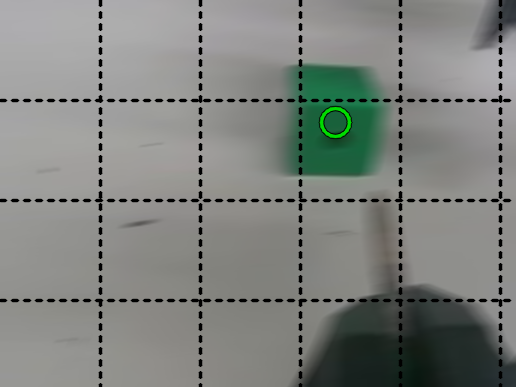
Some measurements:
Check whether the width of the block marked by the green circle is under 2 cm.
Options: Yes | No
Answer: No
